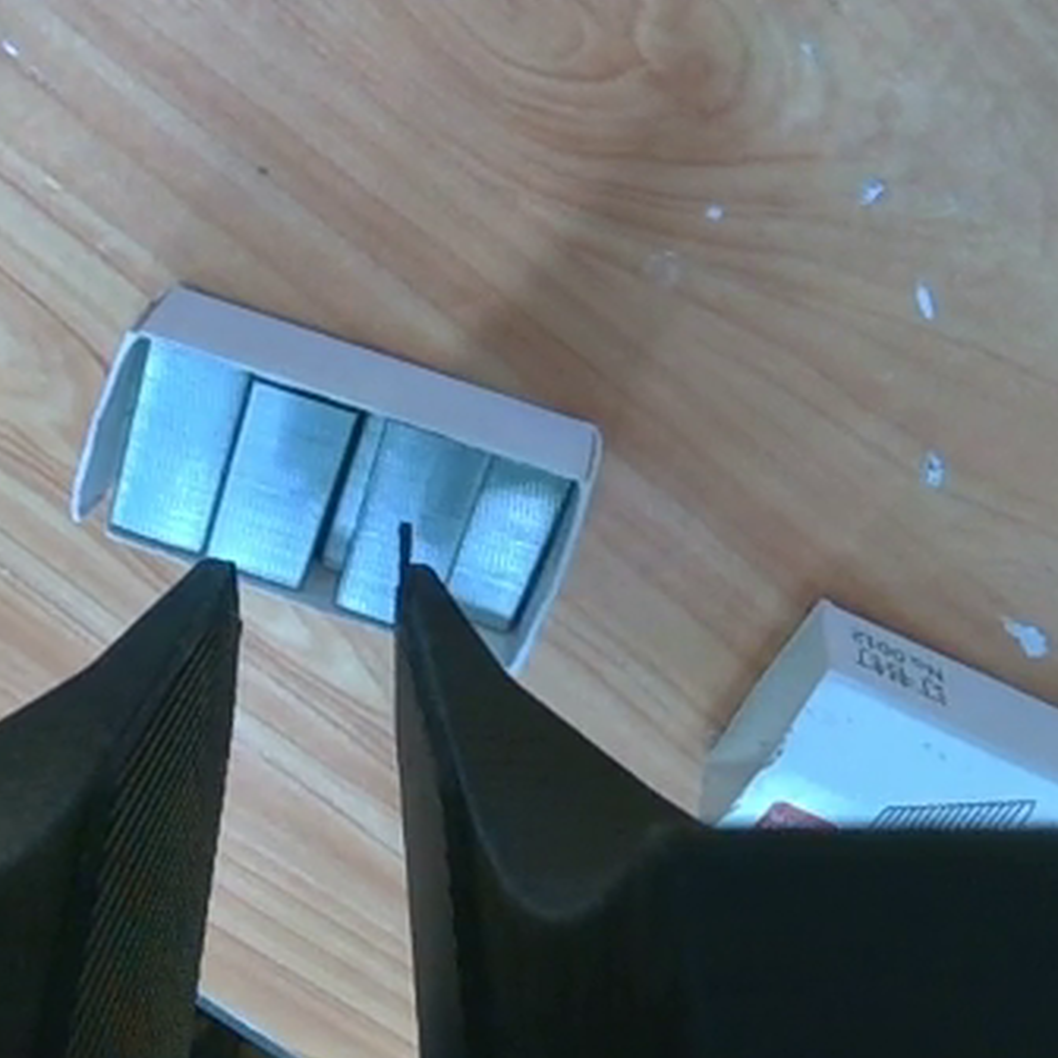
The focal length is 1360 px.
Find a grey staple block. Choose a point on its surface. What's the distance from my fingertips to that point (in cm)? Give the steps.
Where the fingertips would meet: pixel (311, 589), depth ≈ 14.9 cm
Grey staple block: pixel (291, 451), depth ≈ 15.8 cm
Forward = object depth − fingertip depth = 15.8 − 14.9 = 0.9 cm
Right of the fingertips ≈ -0.3 cm
Down from the fingertips ≈ -1.5 cm
Distance = √(forward² + right² + down²) = √(0.9² + (-0.3)² + (-1.5)²) = 1.8 cm
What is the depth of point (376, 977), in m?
0.214
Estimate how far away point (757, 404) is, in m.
0.157
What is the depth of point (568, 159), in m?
0.149
